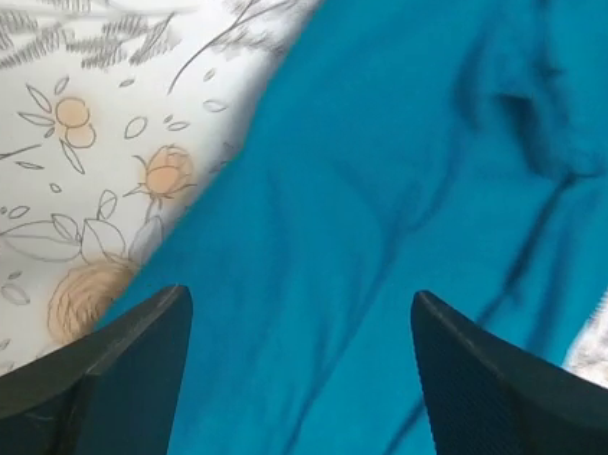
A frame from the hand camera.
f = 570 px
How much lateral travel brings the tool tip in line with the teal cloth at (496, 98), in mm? Right: 93 mm.
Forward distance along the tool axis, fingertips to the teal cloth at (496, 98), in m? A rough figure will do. 0.14 m.
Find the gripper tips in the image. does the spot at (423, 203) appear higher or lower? Higher.
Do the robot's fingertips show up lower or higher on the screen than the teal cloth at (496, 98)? Lower.
